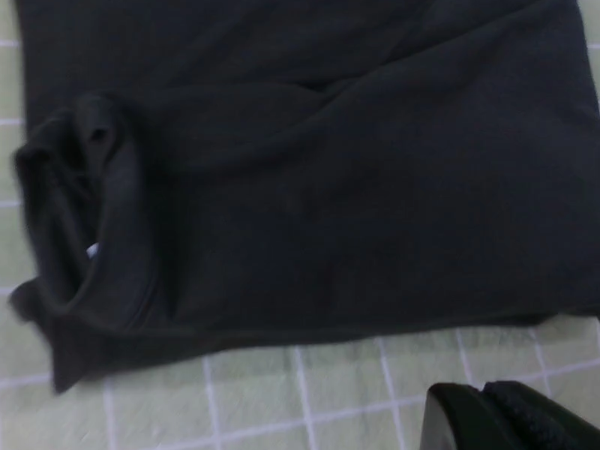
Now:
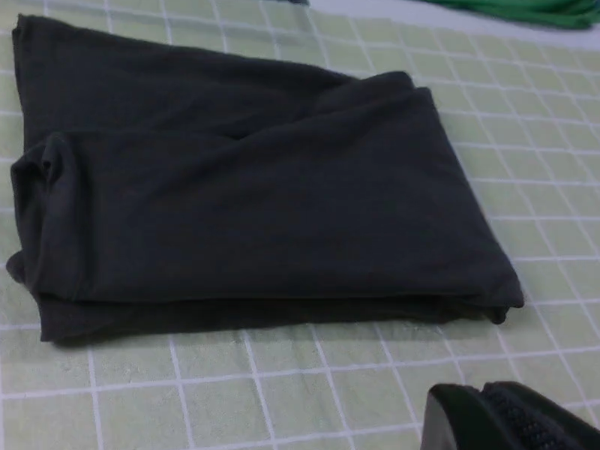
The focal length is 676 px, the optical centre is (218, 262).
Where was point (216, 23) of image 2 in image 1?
out of view
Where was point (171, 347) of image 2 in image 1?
[208, 389]
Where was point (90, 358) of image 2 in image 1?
[109, 415]
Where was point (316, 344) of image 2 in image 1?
[384, 369]
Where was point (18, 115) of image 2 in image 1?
[12, 45]
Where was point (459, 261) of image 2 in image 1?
[578, 269]
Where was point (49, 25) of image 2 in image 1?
out of view
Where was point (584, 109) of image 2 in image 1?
out of view
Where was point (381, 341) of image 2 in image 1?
[461, 356]
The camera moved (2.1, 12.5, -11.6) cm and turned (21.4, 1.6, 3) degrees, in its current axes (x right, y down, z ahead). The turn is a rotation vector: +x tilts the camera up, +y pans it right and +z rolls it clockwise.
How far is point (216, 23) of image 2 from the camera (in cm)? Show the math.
In image 1: out of view, so can't triangulate
Estimated depth: about 57.7 cm
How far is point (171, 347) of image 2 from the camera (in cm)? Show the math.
In image 1: (208, 389)
Lens distortion: small
With the camera's turn undone = (208, 389) rotated by (-21.4, -1.6, -3) degrees = (201, 686)
Disparity in y = 686 - 347 = 339 px
Pixels from centre = 686 - 262 = 424 px
Depth = (focal length * move down - pixels from centre * move ahead) / disparity = (676 * 12.5 - 424 * (-11.6)) / 339 = (8450 - (-4918.4)) / 339 = 13368.4 / 339 = 39.4 cm
